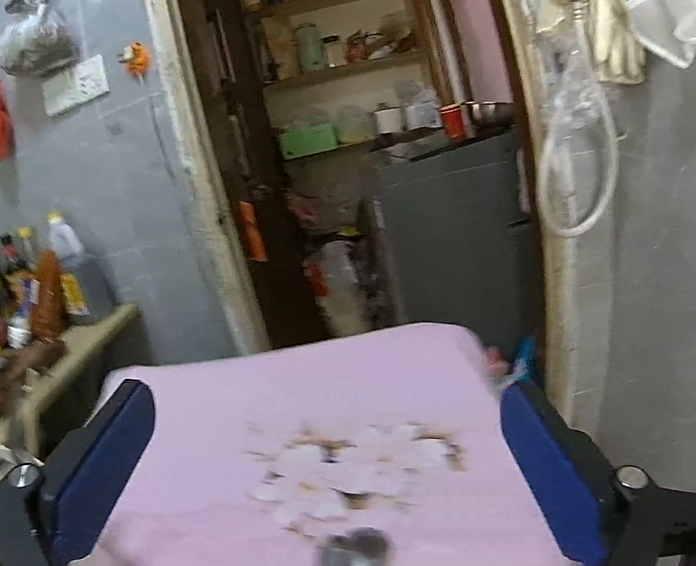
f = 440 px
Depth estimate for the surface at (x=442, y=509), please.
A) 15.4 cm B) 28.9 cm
B

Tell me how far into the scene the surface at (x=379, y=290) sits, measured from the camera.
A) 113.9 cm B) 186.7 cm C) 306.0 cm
B

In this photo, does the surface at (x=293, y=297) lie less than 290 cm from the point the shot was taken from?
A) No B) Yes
B

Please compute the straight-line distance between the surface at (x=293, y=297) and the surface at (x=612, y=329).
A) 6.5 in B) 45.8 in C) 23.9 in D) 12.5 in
B

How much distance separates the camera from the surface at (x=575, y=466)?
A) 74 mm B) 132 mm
A

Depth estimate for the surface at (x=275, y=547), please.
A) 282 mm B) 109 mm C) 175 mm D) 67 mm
A

